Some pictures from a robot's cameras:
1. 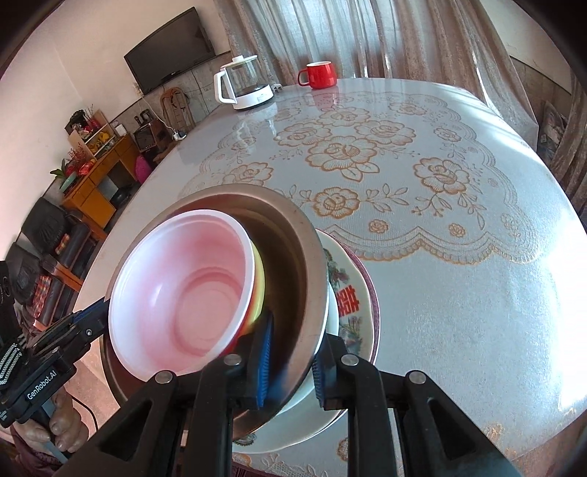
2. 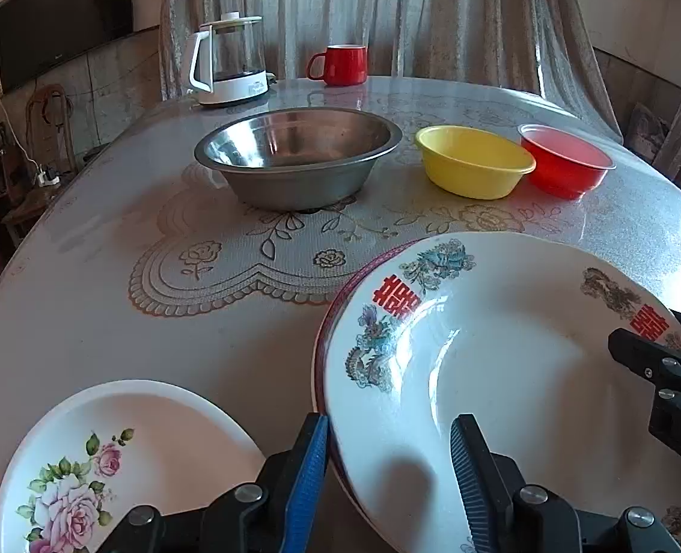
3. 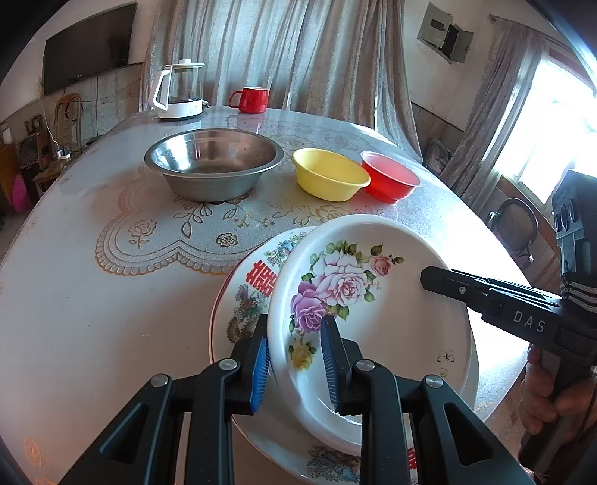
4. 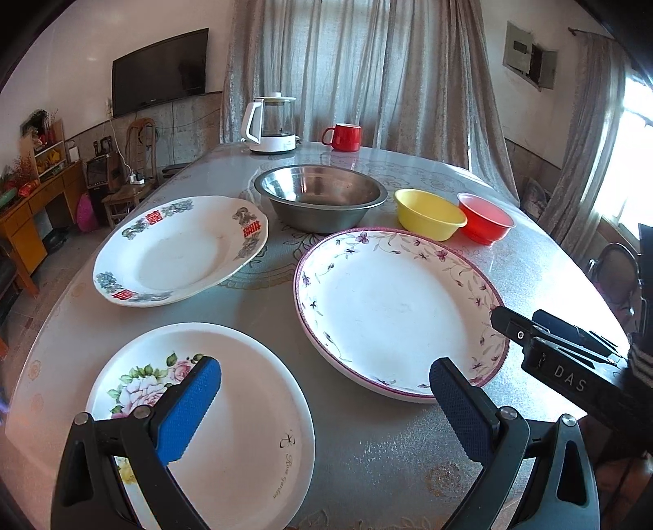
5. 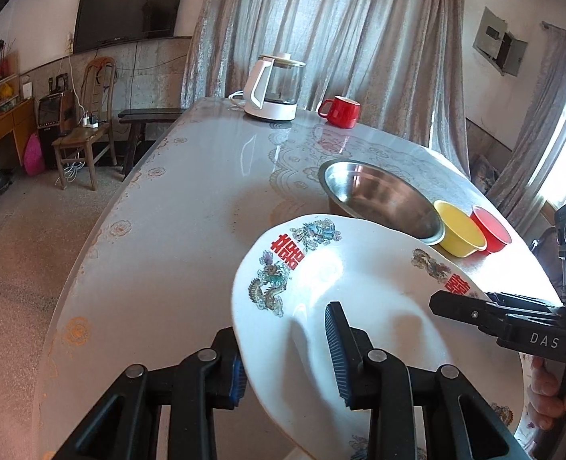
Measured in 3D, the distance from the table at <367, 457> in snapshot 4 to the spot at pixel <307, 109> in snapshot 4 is 194.3 cm.
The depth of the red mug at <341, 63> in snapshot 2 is 66.3 cm.
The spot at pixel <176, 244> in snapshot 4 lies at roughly 25.8 cm from the camera.
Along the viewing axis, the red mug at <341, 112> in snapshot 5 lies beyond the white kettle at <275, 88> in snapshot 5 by 12.7 cm.
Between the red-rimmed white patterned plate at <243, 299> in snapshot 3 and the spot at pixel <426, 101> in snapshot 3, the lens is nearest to the red-rimmed white patterned plate at <243, 299> in snapshot 3.
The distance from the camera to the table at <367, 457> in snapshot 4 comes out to 13.0 cm.
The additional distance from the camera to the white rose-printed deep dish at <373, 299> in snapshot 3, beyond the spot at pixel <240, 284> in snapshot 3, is 2.3 cm.
